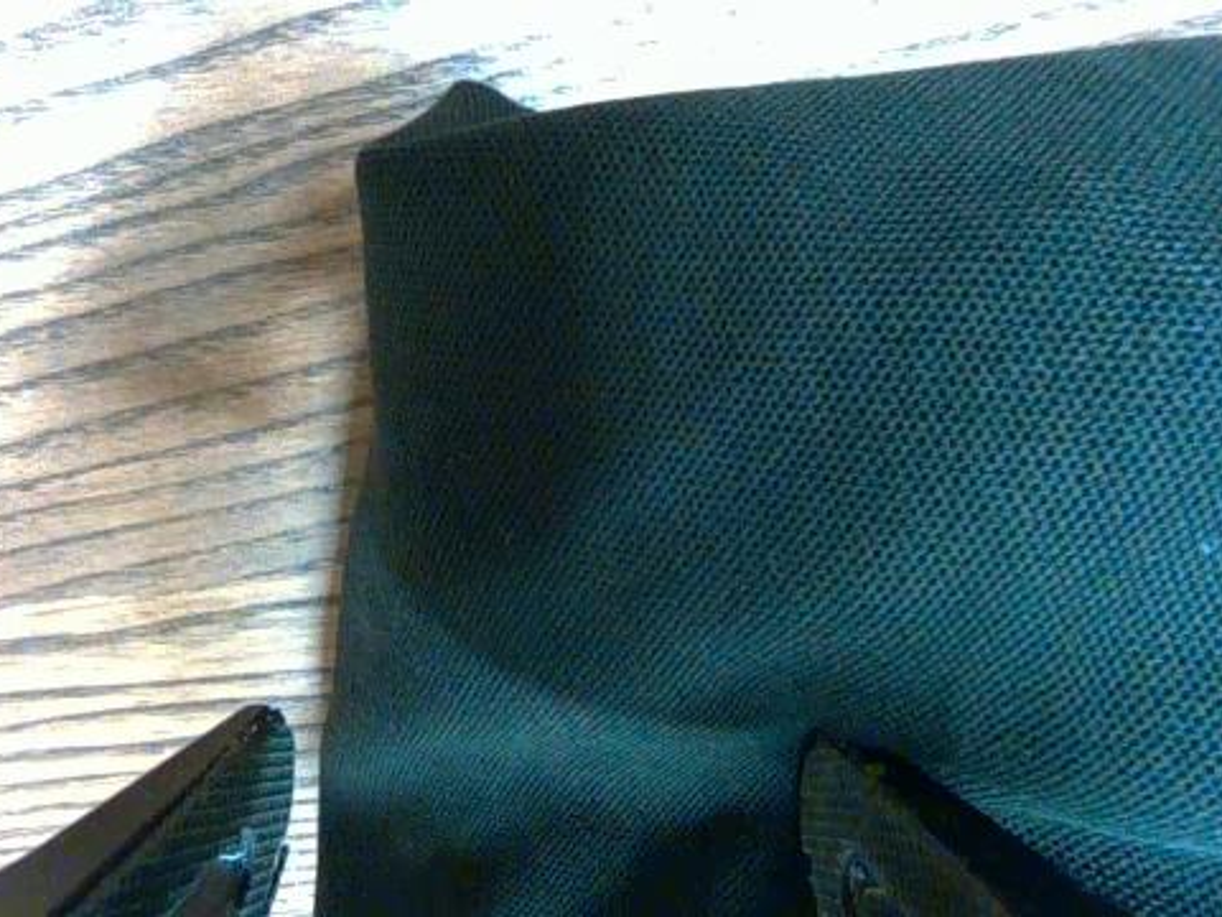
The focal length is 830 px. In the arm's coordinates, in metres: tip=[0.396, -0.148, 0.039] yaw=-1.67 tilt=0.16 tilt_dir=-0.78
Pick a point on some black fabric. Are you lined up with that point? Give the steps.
Black fabric: pixel (871, 357)
Where the gripper would land: (546, 745)
Error right in the picture: about 0.027 m
Error up in the picture: about 0.049 m
Picture right, in the arm's axes = (cos(yaw), sin(yaw)) = (cos(-1.67), sin(-1.67)) = (-0.099, -0.995)
Picture up, in the arm's axes = (-sin(yaw), cos(yaw)) = (0.995, -0.099)
Move = error right * picture right + error up * picture up = 0.027 * (-0.099, -0.995) + 0.049 * (0.995, -0.099) = (0.046, -0.032) m
New position = tip + move = (0.396, -0.148) + (0.046, -0.032) = (0.442, -0.180) m
Length of the move = sqrt(0.046^2 + (-0.032)^2) = 0.056 m
Lined up (within 0.02 m)? 0.056 >= 0.02, so no
